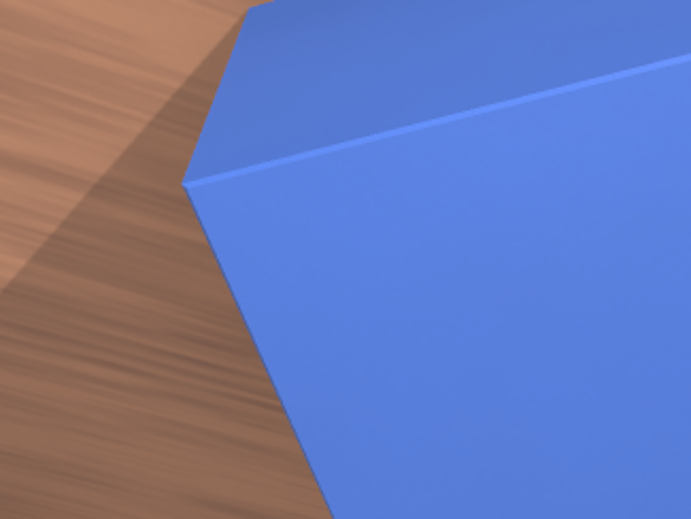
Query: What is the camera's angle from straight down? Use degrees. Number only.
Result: 33
